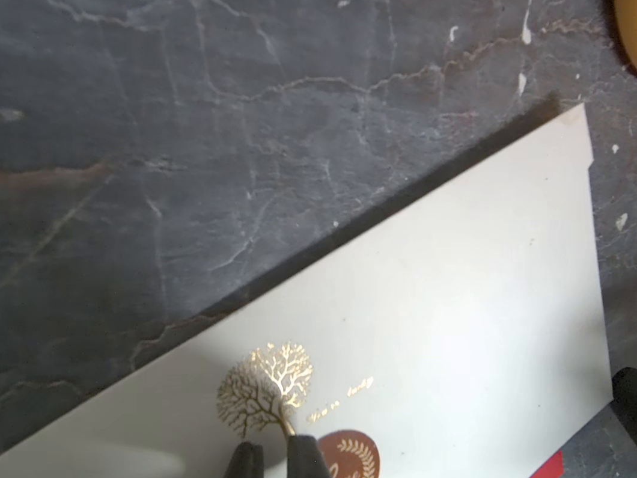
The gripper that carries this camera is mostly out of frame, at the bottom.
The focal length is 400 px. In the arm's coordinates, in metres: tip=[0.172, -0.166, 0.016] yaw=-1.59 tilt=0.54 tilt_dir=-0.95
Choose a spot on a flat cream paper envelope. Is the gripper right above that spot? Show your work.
Flat cream paper envelope: at (419, 299)
Going straight down, the gripper lands at: (270, 457)
Error right in the picture: about 0.044 m
Error up in the picture: about 0.032 m
Picture right, in the arm's axes = (cos(yaw), sin(yaw)) = (cos(-1.59), sin(-1.59)) = (-0.019, -1.000)
Picture up, in the arm's axes = (-sin(yaw), cos(yaw)) = (1.000, -0.019)
Move = error right * picture right + error up * picture up = 0.044 * (-0.019, -1.000) + 0.032 * (1.000, -0.019) = (0.031, -0.045) m
New position = tip + move = (0.172, -0.166) + (0.031, -0.045) = (0.203, -0.211) m
Distance to move = sqrt(0.031^2 + (-0.045)^2) = 0.055 m
Lined up (within 0.02 m)? 0.055 >= 0.02, so no
